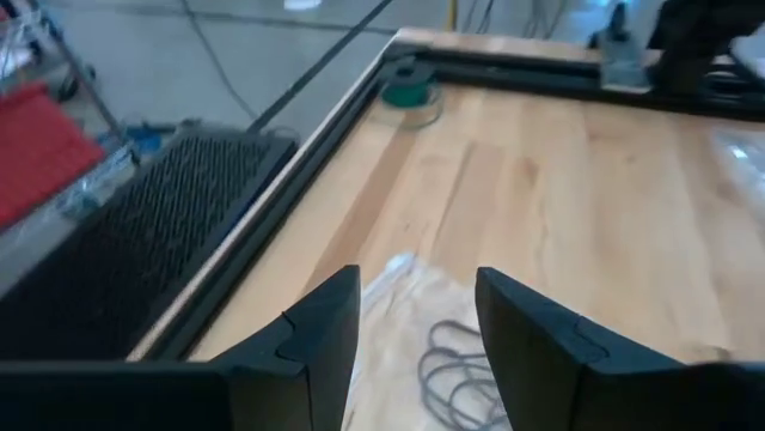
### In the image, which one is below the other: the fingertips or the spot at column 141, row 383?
the spot at column 141, row 383

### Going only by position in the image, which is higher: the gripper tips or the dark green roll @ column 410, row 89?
the dark green roll @ column 410, row 89

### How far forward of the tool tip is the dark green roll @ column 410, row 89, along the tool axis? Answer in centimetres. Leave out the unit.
41.6

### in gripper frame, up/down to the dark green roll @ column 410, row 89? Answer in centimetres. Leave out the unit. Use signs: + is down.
-4.3

